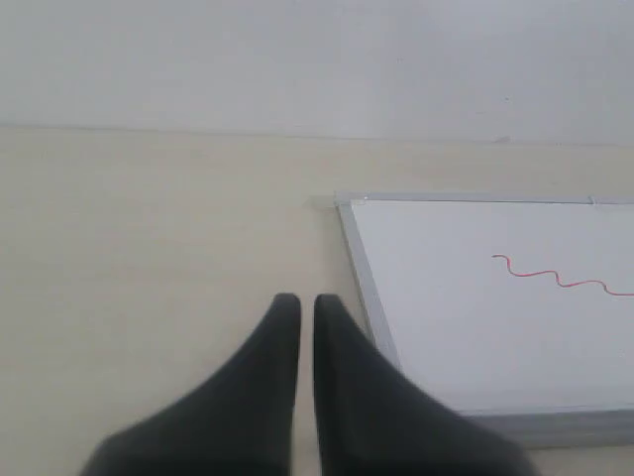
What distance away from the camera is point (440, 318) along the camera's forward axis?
0.379 m

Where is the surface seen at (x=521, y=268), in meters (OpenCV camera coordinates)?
(0.184, 0.047, 0.438)

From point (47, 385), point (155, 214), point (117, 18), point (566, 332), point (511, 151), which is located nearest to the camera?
point (47, 385)

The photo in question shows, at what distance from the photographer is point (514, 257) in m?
0.452

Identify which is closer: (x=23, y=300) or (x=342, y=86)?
(x=23, y=300)

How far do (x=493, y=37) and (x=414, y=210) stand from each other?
27.2 cm

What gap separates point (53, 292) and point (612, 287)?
1.523ft

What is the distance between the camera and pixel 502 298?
40.3 cm

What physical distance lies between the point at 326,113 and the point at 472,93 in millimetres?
198

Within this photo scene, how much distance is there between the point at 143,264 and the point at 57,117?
341 millimetres

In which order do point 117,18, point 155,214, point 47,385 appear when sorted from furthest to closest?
point 117,18 → point 155,214 → point 47,385

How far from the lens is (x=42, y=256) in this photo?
42.2cm

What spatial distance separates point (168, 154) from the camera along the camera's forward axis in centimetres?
60.2

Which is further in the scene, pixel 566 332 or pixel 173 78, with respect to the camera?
pixel 173 78

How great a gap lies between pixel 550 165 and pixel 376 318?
40.8cm

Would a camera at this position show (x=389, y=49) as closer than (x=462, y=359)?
No

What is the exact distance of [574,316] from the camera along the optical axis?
391 mm

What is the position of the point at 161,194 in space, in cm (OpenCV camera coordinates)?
(-16.2, -2.2, 51.8)

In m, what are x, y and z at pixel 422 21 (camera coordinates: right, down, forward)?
(0.131, -0.238, 0.601)

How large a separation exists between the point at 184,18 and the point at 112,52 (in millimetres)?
102

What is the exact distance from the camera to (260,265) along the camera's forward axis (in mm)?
429

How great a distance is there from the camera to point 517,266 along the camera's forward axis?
0.441 meters

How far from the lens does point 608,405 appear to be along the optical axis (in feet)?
1.040
